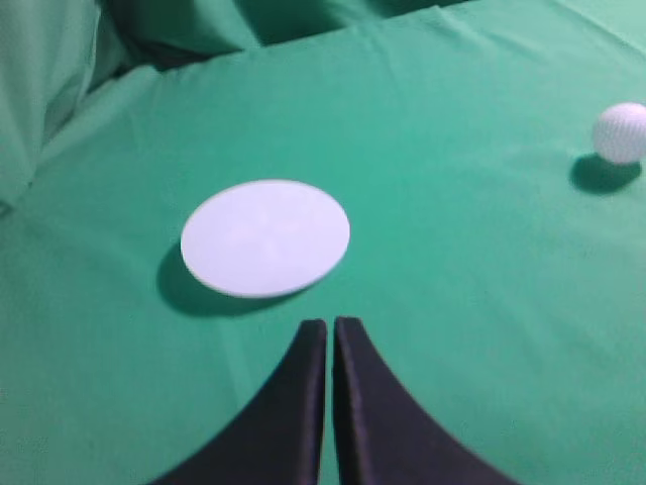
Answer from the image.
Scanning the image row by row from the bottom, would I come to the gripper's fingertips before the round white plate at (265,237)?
Yes.
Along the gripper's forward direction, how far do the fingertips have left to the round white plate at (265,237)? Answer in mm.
219 millimeters along the approach axis.
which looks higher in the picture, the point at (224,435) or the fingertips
The fingertips are higher in the picture.
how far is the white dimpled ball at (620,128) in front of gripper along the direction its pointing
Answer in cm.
About 23.0 centimeters along the axis.
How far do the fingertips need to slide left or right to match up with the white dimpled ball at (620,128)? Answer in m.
0.191 meters to the right or so.
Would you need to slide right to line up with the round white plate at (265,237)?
no
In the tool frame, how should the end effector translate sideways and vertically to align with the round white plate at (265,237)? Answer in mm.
Go 44 millimeters to the left and 60 millimeters down.
